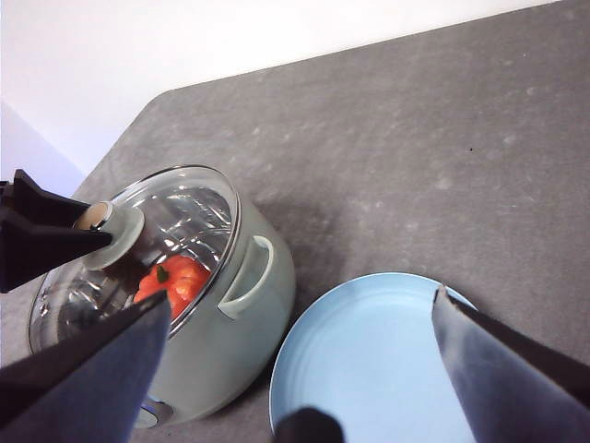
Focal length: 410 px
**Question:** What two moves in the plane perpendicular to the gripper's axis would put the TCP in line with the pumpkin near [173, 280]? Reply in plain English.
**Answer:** The sideways and vertical offset from the gripper's axis to the pumpkin near [173, 280] is 124 mm to the left and 128 mm down.

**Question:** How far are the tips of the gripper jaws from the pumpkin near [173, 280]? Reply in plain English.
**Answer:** The pumpkin near [173, 280] sits 300 mm from the gripper's fingertips.

